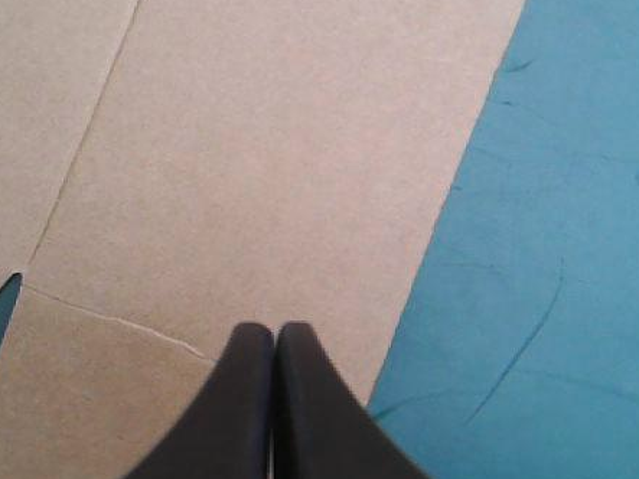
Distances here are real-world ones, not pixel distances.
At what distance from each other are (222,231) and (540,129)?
94mm

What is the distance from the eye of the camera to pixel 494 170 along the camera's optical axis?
0.672 ft

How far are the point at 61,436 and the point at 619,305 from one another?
0.522 ft

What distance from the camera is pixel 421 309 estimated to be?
0.205m

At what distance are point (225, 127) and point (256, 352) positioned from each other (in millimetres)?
100

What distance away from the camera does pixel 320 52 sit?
195 mm

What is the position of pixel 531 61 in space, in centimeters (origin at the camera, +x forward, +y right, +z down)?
(20.4, 6.0, -5.0)

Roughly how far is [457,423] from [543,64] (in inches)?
4.08

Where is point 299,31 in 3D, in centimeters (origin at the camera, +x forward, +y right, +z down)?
(19.4, -0.5, -5.8)

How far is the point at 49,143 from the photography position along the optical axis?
0.187 meters

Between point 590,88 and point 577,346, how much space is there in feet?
0.240

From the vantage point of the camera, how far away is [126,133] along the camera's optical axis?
189 mm

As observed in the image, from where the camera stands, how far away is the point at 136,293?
0.632 feet

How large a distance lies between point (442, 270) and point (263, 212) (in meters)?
0.053

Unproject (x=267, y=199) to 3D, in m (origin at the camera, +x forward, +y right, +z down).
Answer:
(0.196, -0.014, -0.011)

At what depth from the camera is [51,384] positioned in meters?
0.191

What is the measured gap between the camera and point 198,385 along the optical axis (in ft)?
0.645

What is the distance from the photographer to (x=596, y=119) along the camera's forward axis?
0.208 m
